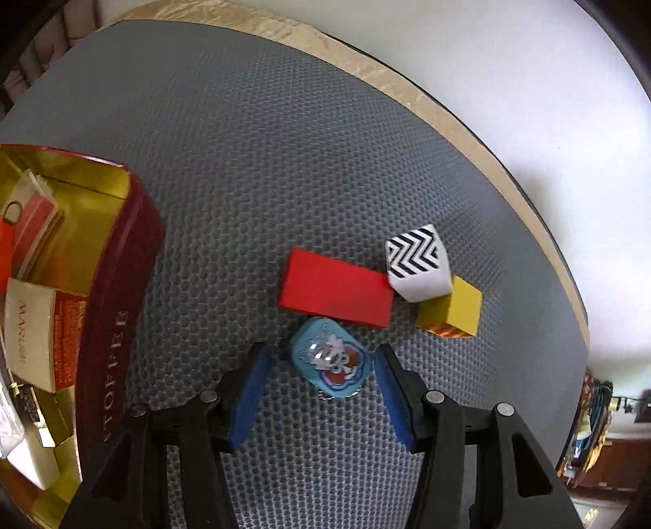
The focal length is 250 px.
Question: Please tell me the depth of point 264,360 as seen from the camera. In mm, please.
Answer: 105 millimeters

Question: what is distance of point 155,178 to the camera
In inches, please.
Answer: 4.7 inches

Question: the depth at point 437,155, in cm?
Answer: 19.4 centimeters

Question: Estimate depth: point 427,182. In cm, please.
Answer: 18.3 centimeters

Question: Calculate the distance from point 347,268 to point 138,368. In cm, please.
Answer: 12.8 centimeters

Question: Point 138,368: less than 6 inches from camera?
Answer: Yes

